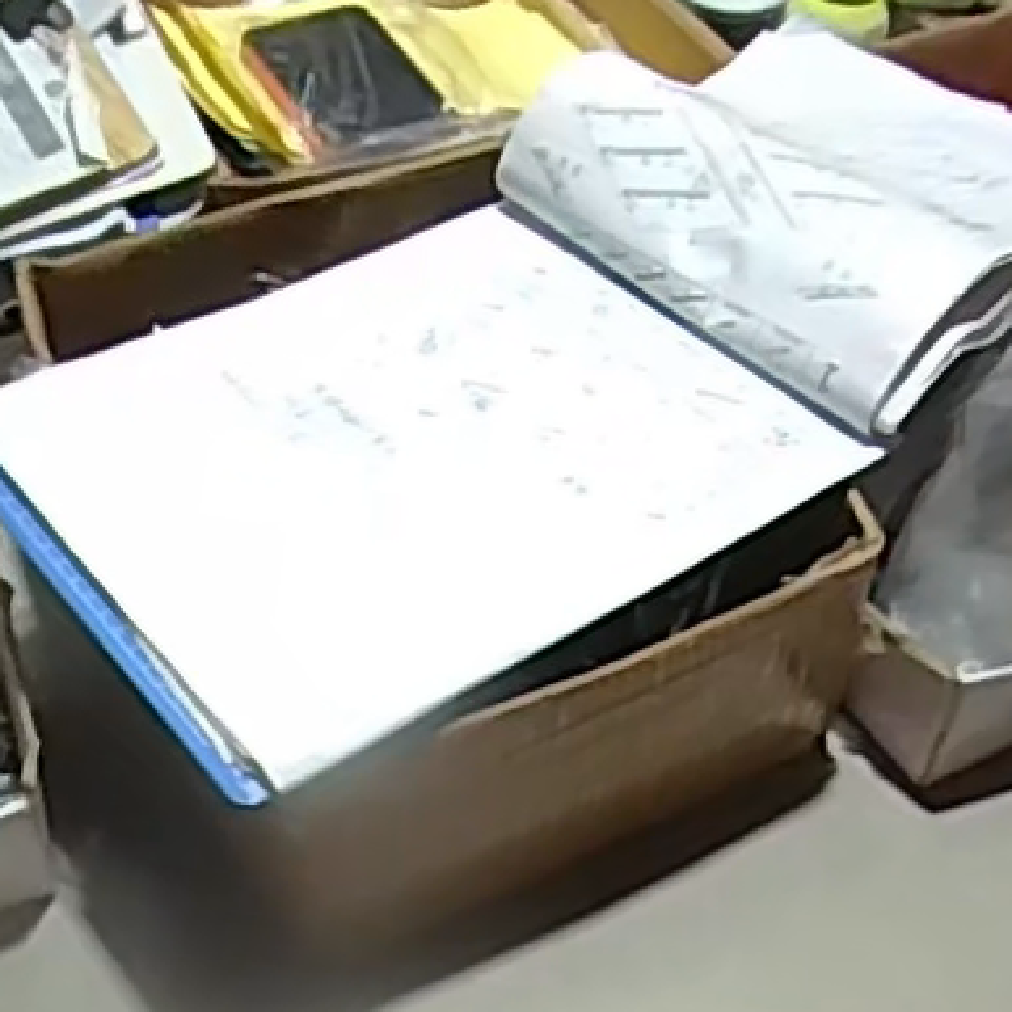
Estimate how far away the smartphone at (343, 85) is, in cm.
85.4
